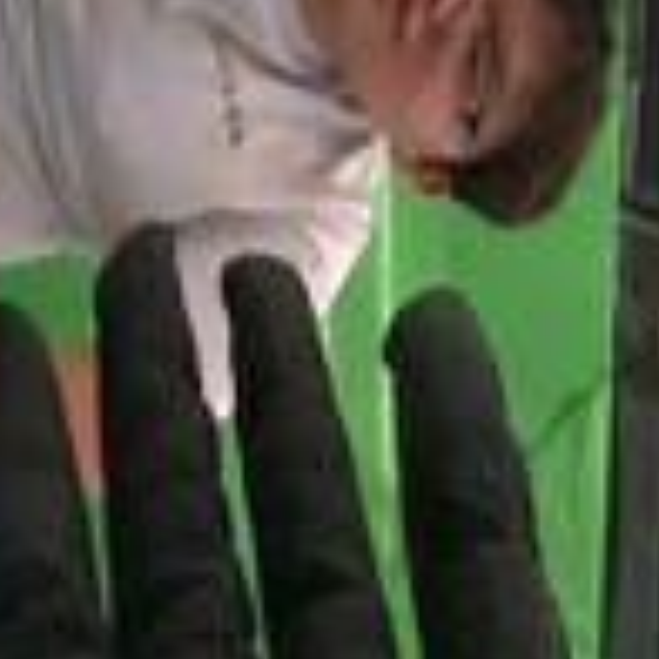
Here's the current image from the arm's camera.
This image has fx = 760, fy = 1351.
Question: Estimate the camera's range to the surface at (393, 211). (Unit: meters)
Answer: ~1.32 m

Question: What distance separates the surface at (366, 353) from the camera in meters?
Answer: ~1.32 m

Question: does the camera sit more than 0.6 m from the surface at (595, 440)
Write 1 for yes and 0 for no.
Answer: 1

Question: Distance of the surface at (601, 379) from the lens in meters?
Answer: ~1.40 m

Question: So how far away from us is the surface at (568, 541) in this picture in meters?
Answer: ~1.40 m

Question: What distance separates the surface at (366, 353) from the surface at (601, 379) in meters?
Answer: ~0.43 m

